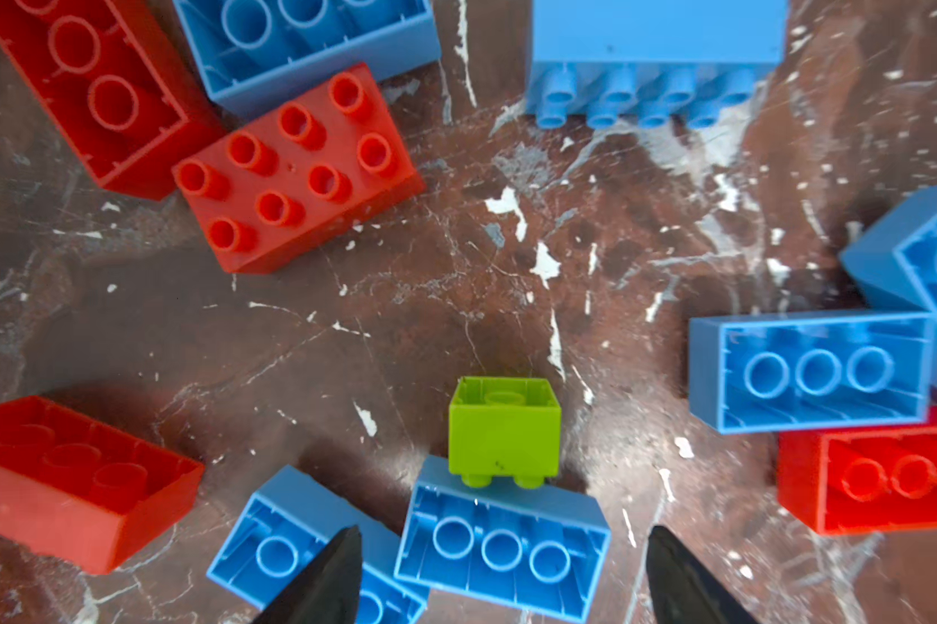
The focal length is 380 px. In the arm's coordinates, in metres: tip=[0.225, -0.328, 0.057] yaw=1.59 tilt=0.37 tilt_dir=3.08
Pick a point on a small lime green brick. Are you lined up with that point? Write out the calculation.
Small lime green brick: at (503, 431)
Where the gripper would land: (496, 500)
Offset right in the image ≈ 0.001 m
Offset up in the image ≈ 0.023 m
Image right, in the arm's axes = (cos(yaw), sin(yaw)) = (cos(1.59), sin(1.59)) = (-0.019, 1.000)
Image up, in the arm's axes = (-sin(yaw), cos(yaw)) = (-1.000, -0.019)
Move = offset right × image right + offset up × image up = 0.001 × (-0.019, 1.000) + 0.023 × (-1.000, -0.019) = (-0.023, 0.001) m
Target = tip + move = (0.225, -0.328) + (-0.023, 0.001) = (0.202, -0.327) m
Length of the move = √((-0.023)² + 0.001²) = 0.023 m
Lined up (within 0.02 m)? 0.023 ≥ 0.02, so no
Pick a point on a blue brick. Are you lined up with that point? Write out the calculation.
Blue brick: at (526, 566)
Where the gripper would land: (496, 500)
Offset right in the image ≈ 0.010 m
Offset up in the image ≈ -0.026 m
Image right, in the arm's axes = (cos(yaw), sin(yaw)) = (cos(1.59), sin(1.59)) = (-0.019, 1.000)
Image up, in the arm's axes = (-sin(yaw), cos(yaw)) = (-1.000, -0.019)
Move = offset right × image right + offset up × image up = 0.010 × (-0.019, 1.000) + (-0.026) × (-1.000, -0.019) = (0.026, 0.010) m
Target = tip + move = (0.225, -0.328) + (0.026, 0.010) = (0.251, -0.318) m
Length of the move = √(0.026² + 0.010²) = 0.028 m
Lined up (within 0.02 m)? 0.028 ≥ 0.02, so no
